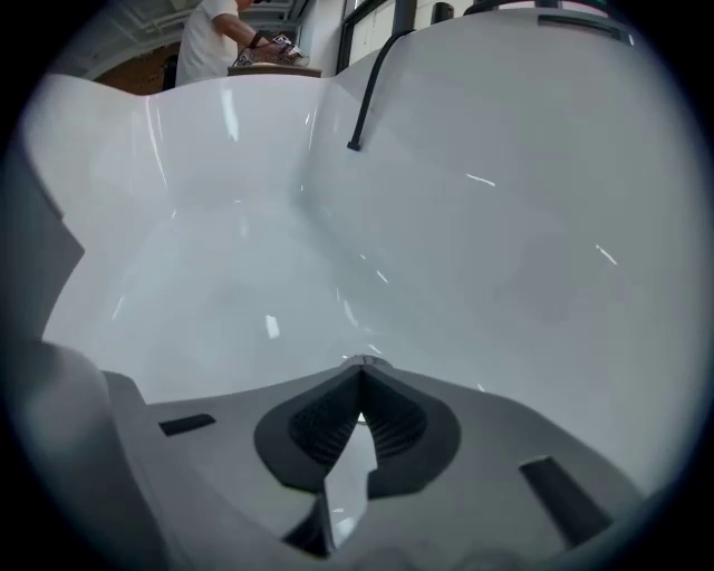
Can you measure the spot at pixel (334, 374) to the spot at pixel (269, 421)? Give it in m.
0.047 meters

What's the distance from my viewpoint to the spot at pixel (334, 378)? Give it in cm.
8.5 centimeters

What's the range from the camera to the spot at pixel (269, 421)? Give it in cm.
4.6 centimeters

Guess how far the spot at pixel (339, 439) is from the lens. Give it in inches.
3.0 inches

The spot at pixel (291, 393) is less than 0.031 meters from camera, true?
no

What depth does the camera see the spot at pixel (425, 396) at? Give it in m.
0.063 meters

